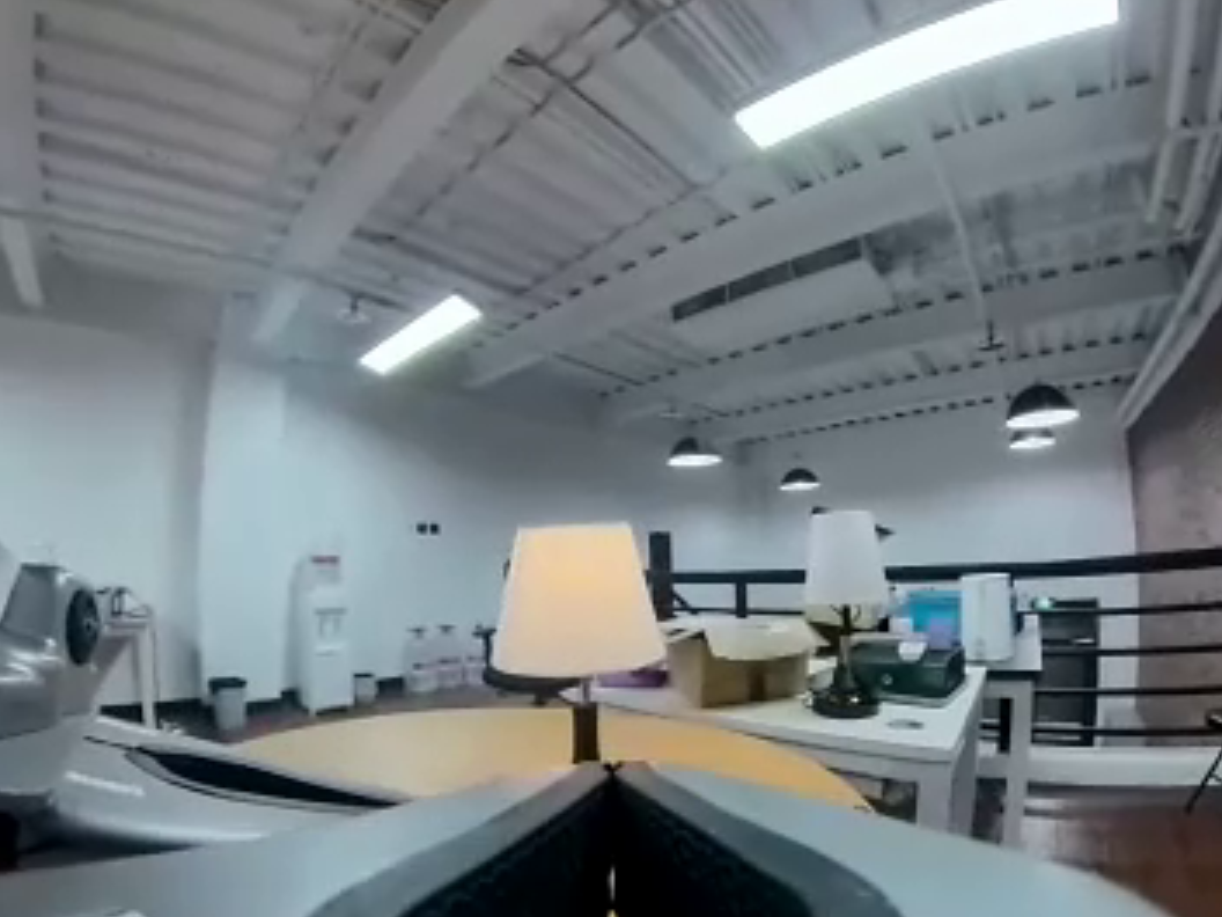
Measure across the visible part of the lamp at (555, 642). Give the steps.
Real size ~ 19.4 cm
Endpoints: (494, 642), (661, 642)
Apparent size = 661 - 494 = 167 px
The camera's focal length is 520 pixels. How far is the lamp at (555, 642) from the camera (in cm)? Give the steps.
Depth = focal length * real size / apparent size = 520 * 19.4 / 167 = 60.4 cm
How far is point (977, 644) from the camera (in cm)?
118.2
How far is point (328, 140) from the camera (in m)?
1.974
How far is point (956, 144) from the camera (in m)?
1.912
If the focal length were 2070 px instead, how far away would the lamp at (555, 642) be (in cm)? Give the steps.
Depth = focal length * real size / apparent size = 2070 * 19.4 / 167 = 240.5 cm
